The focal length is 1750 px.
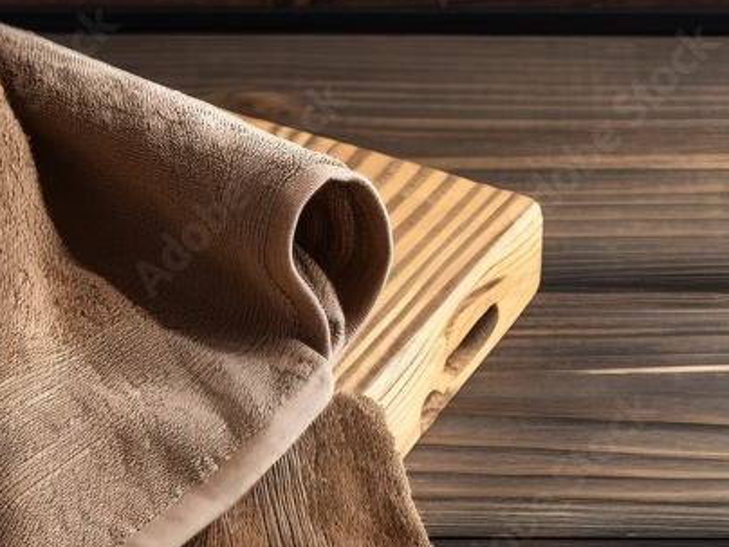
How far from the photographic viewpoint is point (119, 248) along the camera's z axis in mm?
760

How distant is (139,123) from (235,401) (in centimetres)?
13

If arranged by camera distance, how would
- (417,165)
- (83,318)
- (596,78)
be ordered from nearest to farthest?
1. (83,318)
2. (417,165)
3. (596,78)

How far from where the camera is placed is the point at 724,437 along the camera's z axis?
81 centimetres

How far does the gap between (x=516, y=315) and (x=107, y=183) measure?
0.76ft

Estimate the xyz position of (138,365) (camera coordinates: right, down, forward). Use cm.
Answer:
(-9, 4, 71)

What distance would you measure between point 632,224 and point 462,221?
0.48 feet

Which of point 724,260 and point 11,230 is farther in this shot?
point 724,260

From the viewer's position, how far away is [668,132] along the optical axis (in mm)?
1040

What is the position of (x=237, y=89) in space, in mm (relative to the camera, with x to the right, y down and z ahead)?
(-78, -113, 1072)

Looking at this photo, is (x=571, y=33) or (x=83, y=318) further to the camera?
(x=571, y=33)

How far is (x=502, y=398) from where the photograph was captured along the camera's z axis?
83cm

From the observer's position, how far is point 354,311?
0.75 metres

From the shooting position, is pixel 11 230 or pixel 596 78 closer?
pixel 11 230

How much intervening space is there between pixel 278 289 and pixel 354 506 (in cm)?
9

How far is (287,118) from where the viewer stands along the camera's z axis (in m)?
1.05

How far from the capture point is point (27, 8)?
3.85 ft

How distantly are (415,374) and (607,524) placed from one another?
4.2 inches

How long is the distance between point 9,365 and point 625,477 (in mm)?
276

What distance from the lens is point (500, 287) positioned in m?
0.85

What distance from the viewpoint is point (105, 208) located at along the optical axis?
2.51 feet

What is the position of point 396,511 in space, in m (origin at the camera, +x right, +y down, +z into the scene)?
(0.01, 0.09, 0.69)

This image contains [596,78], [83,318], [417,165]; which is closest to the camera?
[83,318]
